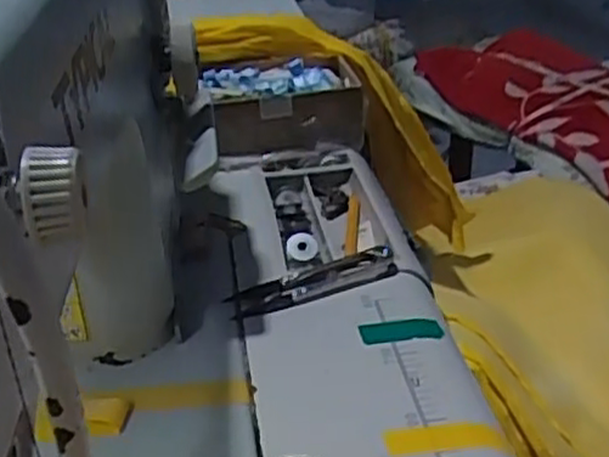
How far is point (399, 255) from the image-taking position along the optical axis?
49.2cm

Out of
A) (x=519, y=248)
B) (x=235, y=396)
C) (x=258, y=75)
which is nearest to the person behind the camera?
(x=235, y=396)

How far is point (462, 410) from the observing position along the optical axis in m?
0.375

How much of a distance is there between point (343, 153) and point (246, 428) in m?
0.313

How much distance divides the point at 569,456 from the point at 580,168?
0.788 metres

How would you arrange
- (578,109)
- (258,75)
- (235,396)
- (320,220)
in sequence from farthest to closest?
(578,109), (258,75), (320,220), (235,396)

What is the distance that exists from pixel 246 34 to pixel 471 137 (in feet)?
3.110

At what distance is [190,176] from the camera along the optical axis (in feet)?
1.332

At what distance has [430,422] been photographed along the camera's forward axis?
366mm

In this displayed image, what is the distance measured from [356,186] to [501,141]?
103.5 centimetres

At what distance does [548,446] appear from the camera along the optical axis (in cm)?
60.4

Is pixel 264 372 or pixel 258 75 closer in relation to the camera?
pixel 264 372

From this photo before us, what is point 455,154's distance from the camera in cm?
157.1

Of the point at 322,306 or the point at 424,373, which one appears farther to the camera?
the point at 322,306

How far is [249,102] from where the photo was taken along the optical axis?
0.623 meters

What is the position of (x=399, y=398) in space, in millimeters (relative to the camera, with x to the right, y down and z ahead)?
(45, 80, 381)

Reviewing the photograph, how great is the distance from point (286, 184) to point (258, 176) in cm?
2.5

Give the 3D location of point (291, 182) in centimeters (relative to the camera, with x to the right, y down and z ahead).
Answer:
(-1.0, -3.5, 61.2)

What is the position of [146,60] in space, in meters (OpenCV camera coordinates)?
(-0.086, -0.092, 0.435)

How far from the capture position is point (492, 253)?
0.900m

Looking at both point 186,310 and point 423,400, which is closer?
point 423,400

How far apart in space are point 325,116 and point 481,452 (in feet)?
1.146

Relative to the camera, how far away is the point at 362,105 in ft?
2.104
